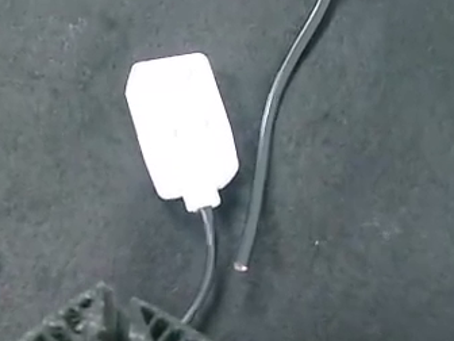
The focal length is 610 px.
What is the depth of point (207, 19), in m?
0.230
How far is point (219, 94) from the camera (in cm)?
22.7
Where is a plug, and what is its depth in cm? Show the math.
Pixel: (181, 123)
Edge pixels: (163, 58), (204, 207)
Apparent size = √((204 - 163)² + (207 - 58)²) = 155 px
Real size ≈ 5.2 cm
Distance from the camera = focal length · real size / apparent size = 610 · 5.2 / 155 = 20.5 cm
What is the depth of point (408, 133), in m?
0.224
